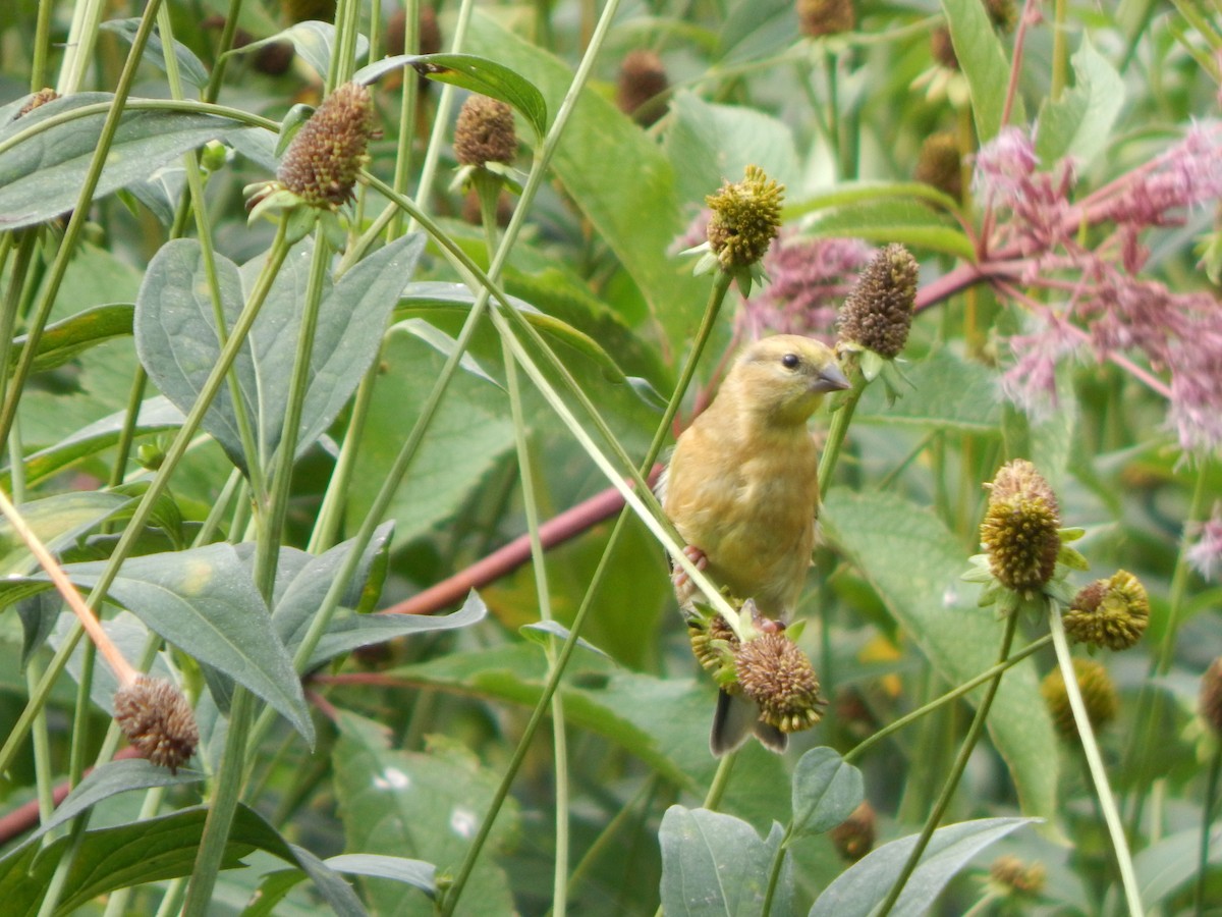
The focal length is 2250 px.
camera-to-spiky seed pod near (1021, 527) distance (millimetres): 457
camera range to the american goldfinch (millimetres): 626
camera depth of point (703, 739) (millimetres): 606
real distance the american goldfinch near (754, 496) to the green leaf near (611, 179) (millimetres): 101
the green leaf near (611, 179) distance to camera (millimetres): 647
